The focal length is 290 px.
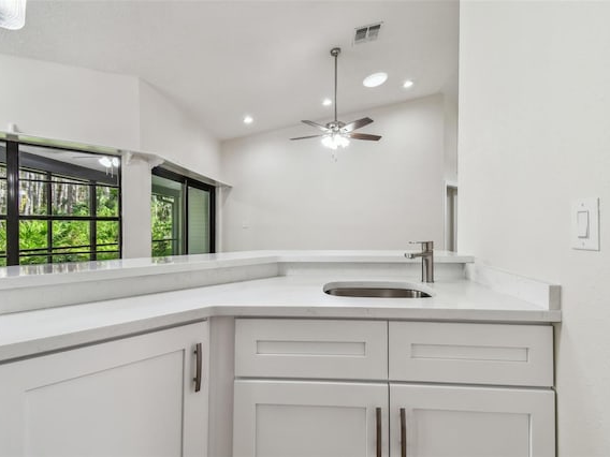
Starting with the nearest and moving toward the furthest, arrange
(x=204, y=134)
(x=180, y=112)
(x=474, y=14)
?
(x=474, y=14), (x=180, y=112), (x=204, y=134)

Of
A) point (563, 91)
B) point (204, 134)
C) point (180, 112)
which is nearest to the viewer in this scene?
point (563, 91)

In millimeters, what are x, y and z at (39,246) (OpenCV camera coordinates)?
(-2276, 152, 2634)

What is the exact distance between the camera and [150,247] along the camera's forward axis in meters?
3.05

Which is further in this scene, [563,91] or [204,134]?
[204,134]

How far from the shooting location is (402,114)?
4.66 m

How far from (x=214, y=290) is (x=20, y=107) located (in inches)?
103

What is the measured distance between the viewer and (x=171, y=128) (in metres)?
3.27

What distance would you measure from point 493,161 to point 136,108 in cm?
299

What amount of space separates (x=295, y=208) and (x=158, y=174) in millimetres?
2143

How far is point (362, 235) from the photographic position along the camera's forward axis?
4.64 metres

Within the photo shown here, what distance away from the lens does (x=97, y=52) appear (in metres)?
2.49

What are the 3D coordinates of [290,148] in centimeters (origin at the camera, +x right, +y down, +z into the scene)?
(-22, -132, 484)

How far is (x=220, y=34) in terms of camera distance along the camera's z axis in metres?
2.42

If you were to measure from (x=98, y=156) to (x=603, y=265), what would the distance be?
3.47 meters

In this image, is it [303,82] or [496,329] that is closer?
[496,329]

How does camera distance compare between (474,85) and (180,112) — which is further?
(180,112)

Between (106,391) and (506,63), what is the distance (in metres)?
1.57

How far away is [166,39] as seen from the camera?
2394 mm

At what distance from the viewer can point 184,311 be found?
0.84 metres

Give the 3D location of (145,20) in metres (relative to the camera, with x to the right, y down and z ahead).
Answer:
(-1.17, -1.53, 2.21)

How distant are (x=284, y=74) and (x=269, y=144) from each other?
1.74 metres

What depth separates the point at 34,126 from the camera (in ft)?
8.14
